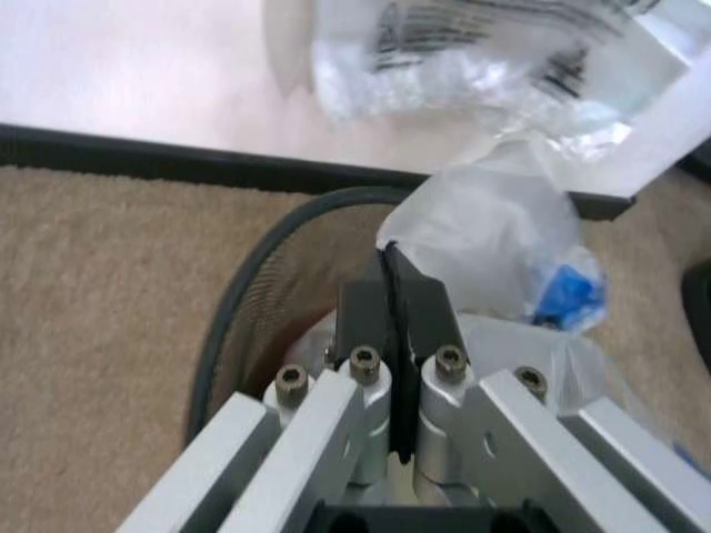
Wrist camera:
The nearer to the camera, of the surface at <423, 454> and the surface at <63, 87>, is the surface at <423, 454>.
The surface at <447, 89> is at a depth of 349mm.
Ranking the surface at <26, 499> and the surface at <438, 121> by depth, the farther comes out as the surface at <438, 121>.
The surface at <227, 118> is at a depth of 408mm.
From the viewpoint of this photo, the surface at <167, 117> is 395mm away.
